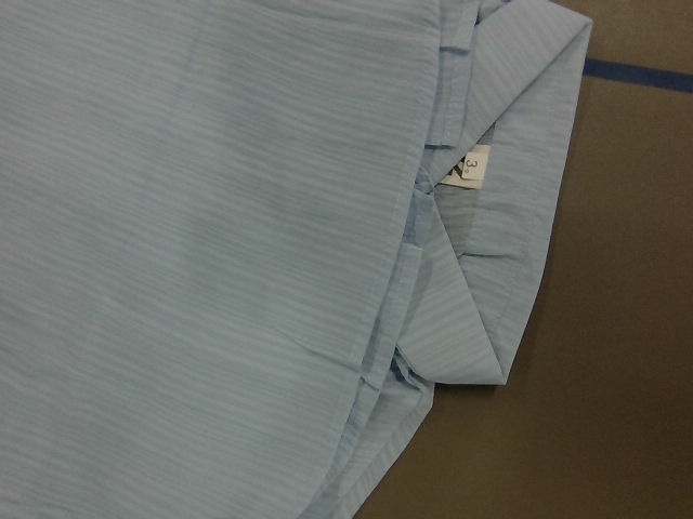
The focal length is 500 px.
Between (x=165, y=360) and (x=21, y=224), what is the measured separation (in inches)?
4.88

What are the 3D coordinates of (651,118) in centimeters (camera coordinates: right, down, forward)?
(16.3, -7.5, 26.7)

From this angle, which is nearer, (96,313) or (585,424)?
(585,424)

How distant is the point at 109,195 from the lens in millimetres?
298

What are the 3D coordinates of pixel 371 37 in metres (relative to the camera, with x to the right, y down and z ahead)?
(0.014, -0.127, 0.287)

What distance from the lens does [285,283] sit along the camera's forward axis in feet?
0.930

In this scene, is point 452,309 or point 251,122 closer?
point 452,309

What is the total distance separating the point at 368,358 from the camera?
27.2 cm

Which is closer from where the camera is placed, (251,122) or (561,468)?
(561,468)

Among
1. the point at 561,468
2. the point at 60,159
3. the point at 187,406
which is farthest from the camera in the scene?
the point at 60,159

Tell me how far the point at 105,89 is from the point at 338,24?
14.6 centimetres

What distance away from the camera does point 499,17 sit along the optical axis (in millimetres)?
278

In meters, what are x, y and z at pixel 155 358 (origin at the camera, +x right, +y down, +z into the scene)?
(-0.110, 0.058, 0.286)

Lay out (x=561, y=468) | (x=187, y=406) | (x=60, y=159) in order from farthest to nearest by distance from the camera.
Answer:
(x=60, y=159), (x=187, y=406), (x=561, y=468)

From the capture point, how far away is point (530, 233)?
27.0 cm

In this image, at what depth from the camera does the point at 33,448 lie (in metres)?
0.286

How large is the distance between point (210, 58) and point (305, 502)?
0.259 m

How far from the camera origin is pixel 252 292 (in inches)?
11.22

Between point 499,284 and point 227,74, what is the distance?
0.649 feet

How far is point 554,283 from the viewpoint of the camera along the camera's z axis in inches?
10.58

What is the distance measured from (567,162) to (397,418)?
0.547 ft

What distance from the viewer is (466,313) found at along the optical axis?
268mm

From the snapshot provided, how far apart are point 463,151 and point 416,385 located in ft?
0.429
